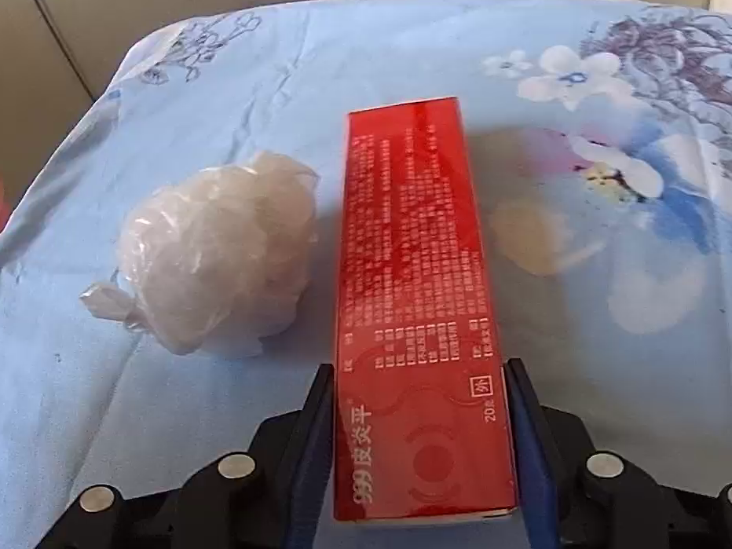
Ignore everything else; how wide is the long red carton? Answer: about 4.0 centimetres
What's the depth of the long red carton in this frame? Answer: about 12.1 centimetres
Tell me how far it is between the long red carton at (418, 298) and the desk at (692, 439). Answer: about 8.4 centimetres
